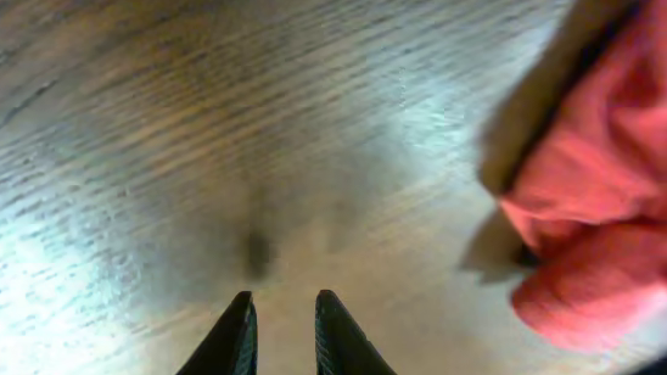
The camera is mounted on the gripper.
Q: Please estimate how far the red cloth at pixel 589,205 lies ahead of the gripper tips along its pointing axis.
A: Roughly 1.7cm.
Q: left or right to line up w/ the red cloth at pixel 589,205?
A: The red cloth at pixel 589,205? right.
